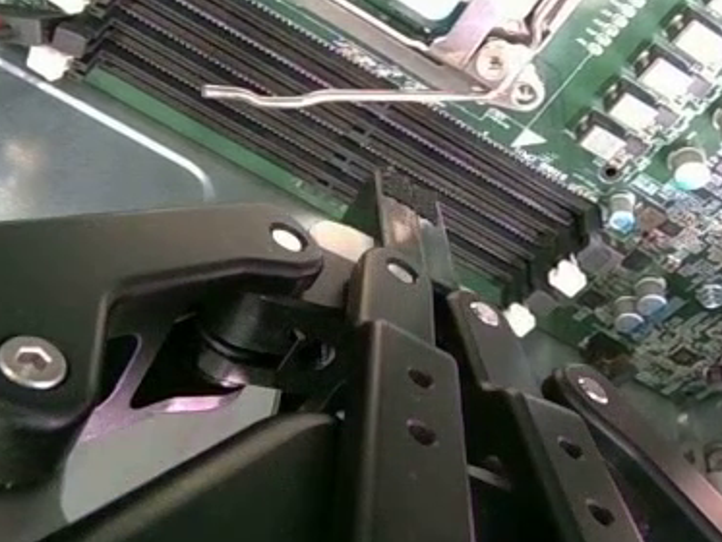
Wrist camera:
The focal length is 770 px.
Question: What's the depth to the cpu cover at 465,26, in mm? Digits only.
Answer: 173

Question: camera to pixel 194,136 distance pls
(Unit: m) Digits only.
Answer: 0.213

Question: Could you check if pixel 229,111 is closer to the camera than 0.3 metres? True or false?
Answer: True

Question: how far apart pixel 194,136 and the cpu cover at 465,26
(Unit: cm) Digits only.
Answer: 8.3

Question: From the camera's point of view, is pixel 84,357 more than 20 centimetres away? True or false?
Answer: False

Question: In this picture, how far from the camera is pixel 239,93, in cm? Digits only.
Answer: 19.8

